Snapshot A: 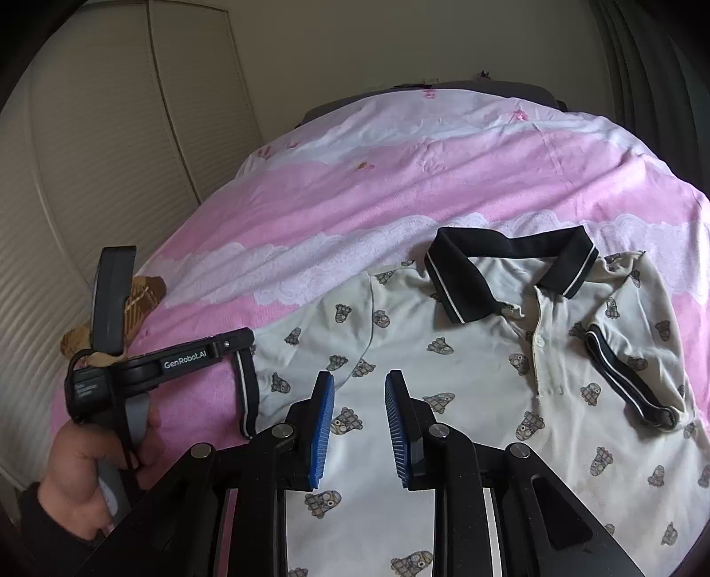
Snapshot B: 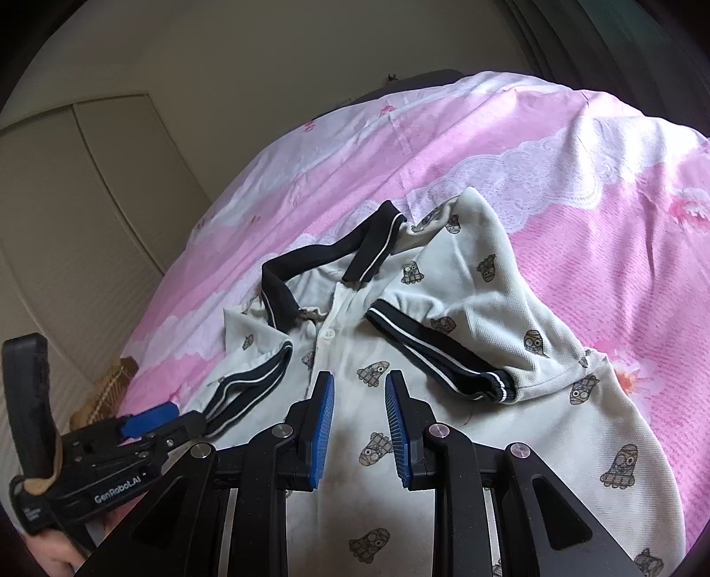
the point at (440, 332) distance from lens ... 17cm
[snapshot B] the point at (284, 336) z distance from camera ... 26cm
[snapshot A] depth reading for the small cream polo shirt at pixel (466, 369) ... 19cm
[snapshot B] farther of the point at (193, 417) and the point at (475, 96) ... the point at (475, 96)
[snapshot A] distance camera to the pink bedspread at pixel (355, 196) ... 42cm
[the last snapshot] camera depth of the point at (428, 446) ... 7cm
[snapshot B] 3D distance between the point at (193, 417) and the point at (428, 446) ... 17cm
